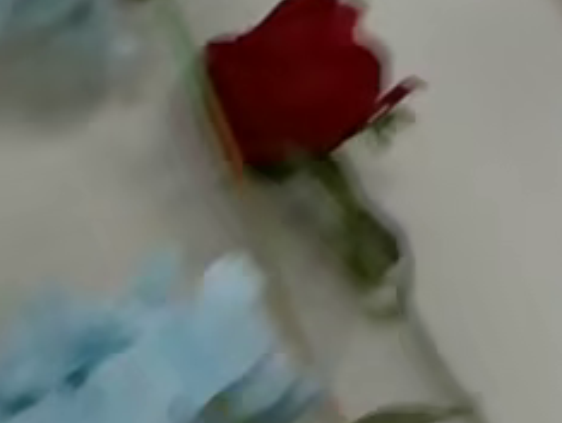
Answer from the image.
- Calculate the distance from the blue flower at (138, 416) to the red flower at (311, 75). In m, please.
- About 0.188 metres apart.
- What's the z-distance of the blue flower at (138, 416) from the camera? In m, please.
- It's about 0.235 metres away.
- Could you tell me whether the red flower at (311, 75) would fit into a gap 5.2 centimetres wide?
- no
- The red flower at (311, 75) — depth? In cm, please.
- Close to 37.2 centimetres.
